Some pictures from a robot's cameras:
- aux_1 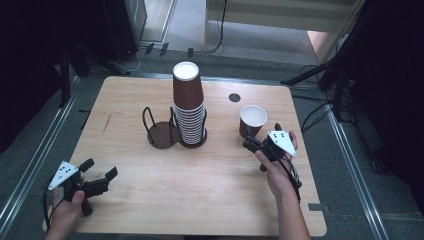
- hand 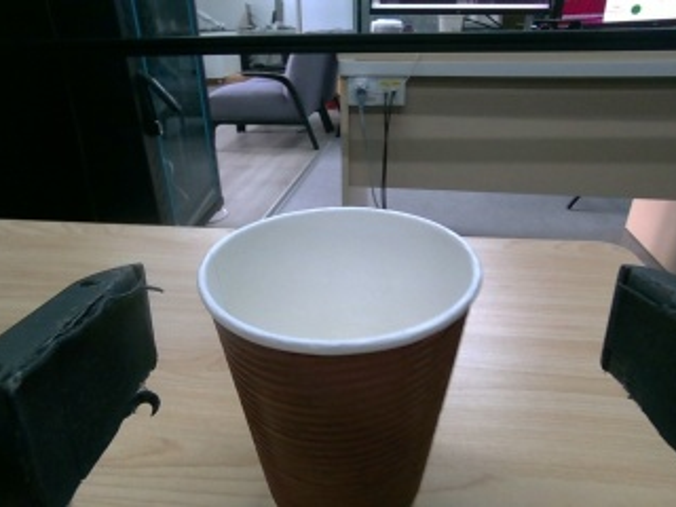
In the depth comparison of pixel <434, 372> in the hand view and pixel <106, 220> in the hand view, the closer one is pixel <434, 372> in the hand view.
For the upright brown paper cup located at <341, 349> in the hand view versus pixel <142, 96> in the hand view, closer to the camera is the upright brown paper cup located at <341, 349> in the hand view.
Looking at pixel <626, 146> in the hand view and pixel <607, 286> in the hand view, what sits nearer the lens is pixel <607, 286> in the hand view.
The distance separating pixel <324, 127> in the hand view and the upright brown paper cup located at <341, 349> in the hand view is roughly 3.61 meters.
